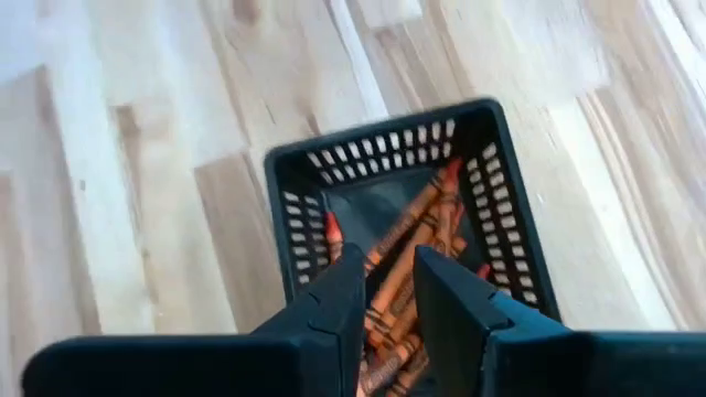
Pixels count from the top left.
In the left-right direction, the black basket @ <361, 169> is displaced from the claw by one centimetre left.
